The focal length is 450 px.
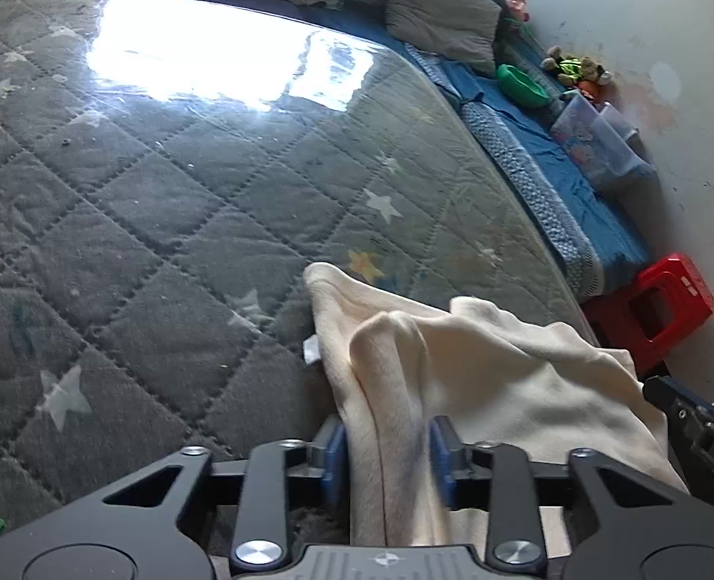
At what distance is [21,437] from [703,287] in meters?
1.90

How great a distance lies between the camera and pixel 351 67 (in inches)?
15.75

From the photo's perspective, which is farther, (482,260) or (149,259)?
(482,260)

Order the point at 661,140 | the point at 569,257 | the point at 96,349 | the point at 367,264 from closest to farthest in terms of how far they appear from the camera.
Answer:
1. the point at 96,349
2. the point at 367,264
3. the point at 569,257
4. the point at 661,140

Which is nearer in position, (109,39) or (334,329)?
(334,329)

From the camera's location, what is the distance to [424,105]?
1.390ft

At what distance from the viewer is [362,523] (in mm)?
140

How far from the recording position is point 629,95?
1667 mm

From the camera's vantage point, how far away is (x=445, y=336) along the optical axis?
0.20 meters

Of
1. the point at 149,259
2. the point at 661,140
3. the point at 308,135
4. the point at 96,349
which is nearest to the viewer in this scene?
the point at 96,349

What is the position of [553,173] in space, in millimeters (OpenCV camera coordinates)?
(709, -437, 1478)

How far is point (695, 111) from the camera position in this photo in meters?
1.41

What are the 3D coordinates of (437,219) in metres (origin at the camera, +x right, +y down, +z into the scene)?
(0.057, -0.050, 0.309)

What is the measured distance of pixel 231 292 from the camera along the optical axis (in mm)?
194

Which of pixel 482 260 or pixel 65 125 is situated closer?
pixel 65 125

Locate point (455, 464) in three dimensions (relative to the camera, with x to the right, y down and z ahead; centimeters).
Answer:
(2.5, 4.4, 10.6)

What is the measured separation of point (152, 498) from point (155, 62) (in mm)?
296

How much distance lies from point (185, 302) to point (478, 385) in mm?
139

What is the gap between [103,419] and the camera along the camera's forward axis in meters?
0.14

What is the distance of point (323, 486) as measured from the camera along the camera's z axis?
0.10 m

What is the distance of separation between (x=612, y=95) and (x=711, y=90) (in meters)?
0.52

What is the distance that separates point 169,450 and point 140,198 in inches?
4.83

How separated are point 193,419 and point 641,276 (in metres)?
1.71
